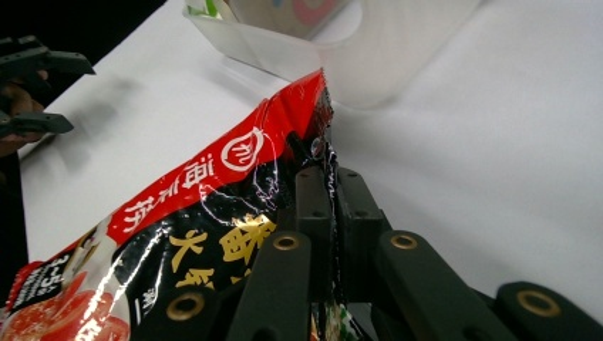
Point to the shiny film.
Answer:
(214, 213)

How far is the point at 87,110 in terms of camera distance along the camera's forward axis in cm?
39.9

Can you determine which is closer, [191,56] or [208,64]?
[208,64]

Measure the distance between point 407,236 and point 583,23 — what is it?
6.28 inches

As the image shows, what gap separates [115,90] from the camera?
1.296 feet

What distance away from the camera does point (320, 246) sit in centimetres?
7.5

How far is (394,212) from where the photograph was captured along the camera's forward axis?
137 millimetres

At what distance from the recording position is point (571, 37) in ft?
0.479

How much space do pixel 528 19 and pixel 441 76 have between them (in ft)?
0.176

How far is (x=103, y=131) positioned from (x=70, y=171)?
53mm

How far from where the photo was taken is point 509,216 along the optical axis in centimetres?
11.6

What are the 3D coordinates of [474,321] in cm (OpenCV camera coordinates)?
(2.7, 2.3, 4.7)

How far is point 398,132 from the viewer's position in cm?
16.0

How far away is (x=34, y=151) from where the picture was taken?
39.7 cm

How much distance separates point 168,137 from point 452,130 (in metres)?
0.221

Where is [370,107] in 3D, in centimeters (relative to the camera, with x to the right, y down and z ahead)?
(3.9, -3.6, 17.5)

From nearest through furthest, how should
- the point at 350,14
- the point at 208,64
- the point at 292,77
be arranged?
the point at 292,77 → the point at 350,14 → the point at 208,64

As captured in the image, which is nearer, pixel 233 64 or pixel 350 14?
pixel 350 14
